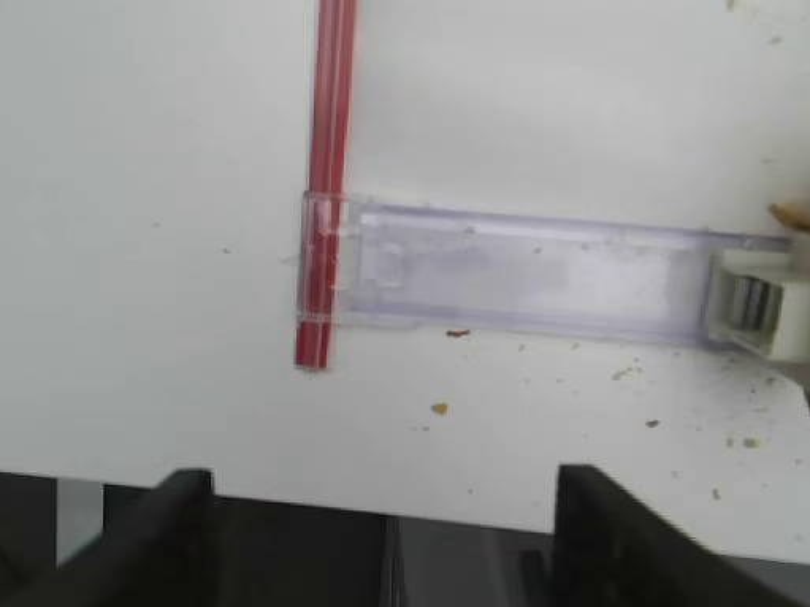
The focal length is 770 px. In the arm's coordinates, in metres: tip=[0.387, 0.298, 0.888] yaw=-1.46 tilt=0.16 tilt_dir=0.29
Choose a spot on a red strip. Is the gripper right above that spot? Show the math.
Red strip: pixel (335, 56)
Going straight down, the gripper lands at: (391, 348)
Error right in the picture ~ -0.017 m
Error up in the picture ~ 0.085 m
Picture right, in the arm's axes = (cos(yaw), sin(yaw)) = (cos(-1.46), sin(-1.46)) = (0.111, -0.994)
Picture up, in the arm's axes = (-sin(yaw), cos(yaw)) = (0.994, 0.111)
Move = error right * picture right + error up * picture up = -0.017 * (0.111, -0.994) + 0.085 * (0.994, 0.111) = (0.083, 0.026) m
New position = tip + move = (0.387, 0.298) + (0.083, 0.026) = (0.470, 0.324) m
Distance to move = sqrt(0.083**2 + 0.026**2) = 0.087 m
Lined up (within 0.02 m)? 0.087 >= 0.02, so no
